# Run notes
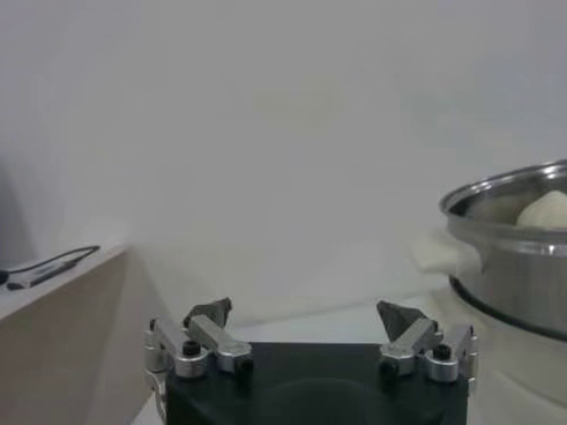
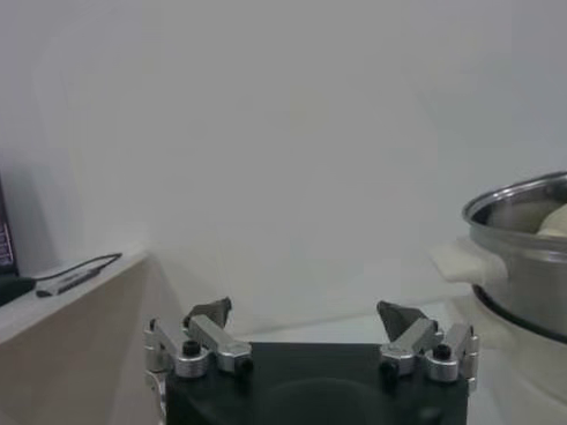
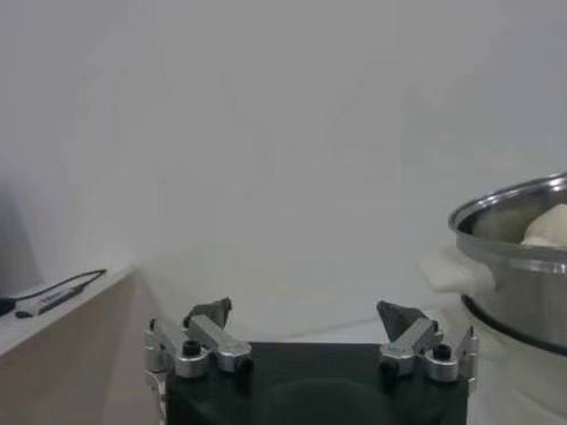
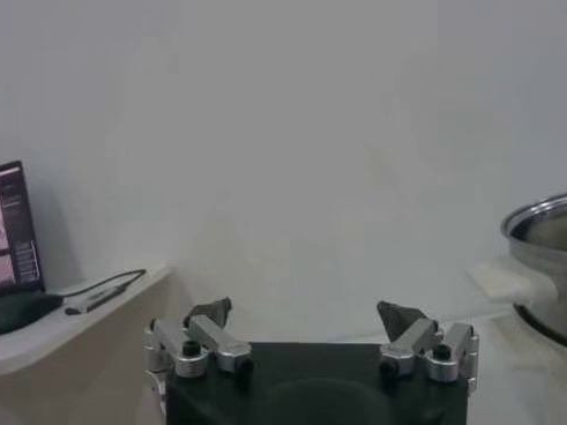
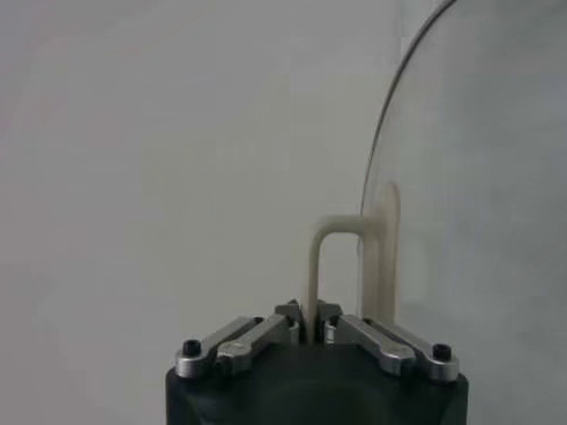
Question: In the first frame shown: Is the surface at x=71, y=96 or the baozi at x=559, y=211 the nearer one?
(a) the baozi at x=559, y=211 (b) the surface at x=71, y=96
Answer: (a) the baozi at x=559, y=211

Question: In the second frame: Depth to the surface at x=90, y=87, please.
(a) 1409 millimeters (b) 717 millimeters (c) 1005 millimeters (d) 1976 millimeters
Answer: (b) 717 millimeters

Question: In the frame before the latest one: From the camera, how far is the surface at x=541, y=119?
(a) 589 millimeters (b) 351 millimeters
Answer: (a) 589 millimeters

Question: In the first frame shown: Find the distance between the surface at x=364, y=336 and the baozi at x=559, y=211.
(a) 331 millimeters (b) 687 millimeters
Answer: (a) 331 millimeters

